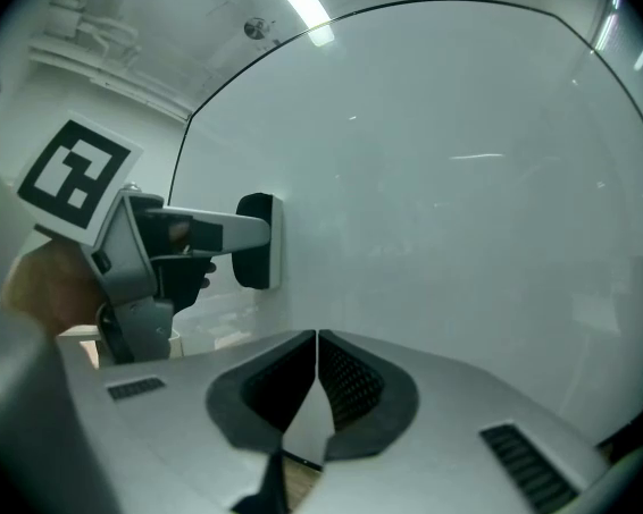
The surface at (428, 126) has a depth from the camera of 13.1 centimetres.
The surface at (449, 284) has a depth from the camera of 12.9 centimetres.
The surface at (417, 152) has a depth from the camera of 13.8 centimetres.
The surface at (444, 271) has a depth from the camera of 13.1 centimetres.
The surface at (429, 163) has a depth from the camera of 13.4 centimetres.
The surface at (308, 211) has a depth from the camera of 18.7 centimetres.
